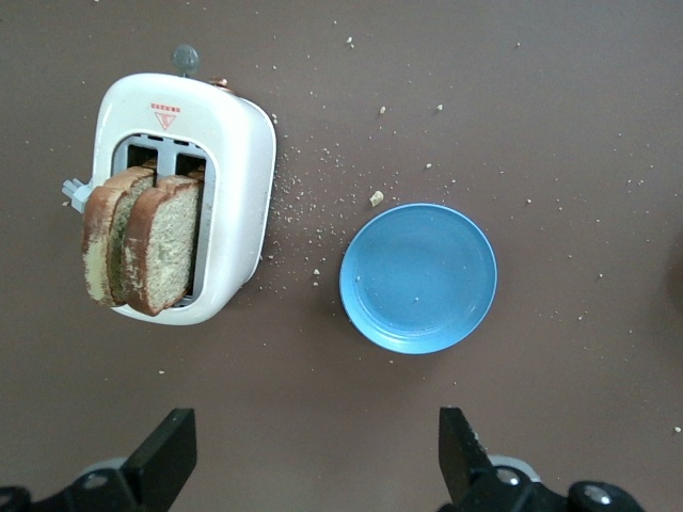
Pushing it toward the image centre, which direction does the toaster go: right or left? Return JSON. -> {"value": "right"}
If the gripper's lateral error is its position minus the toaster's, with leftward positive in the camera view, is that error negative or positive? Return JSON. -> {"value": "negative"}
